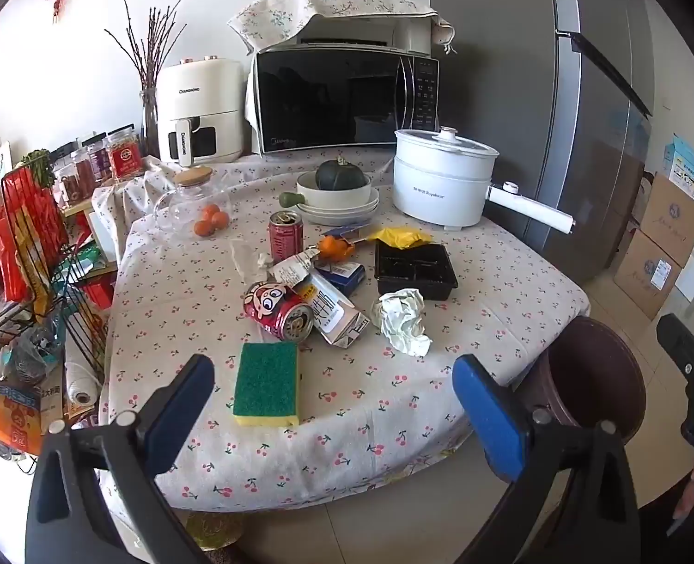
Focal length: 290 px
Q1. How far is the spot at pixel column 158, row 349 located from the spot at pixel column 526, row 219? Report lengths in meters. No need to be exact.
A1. About 0.84 m.

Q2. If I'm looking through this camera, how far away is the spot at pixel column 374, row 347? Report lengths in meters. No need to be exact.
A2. About 0.33 m.

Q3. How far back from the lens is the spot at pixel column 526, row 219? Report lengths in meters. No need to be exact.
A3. About 0.64 m.

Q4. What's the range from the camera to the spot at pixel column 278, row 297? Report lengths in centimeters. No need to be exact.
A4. About 30 cm.

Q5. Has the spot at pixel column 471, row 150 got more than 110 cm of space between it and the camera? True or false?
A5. False.

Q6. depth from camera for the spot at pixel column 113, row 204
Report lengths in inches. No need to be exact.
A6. About 21 in.

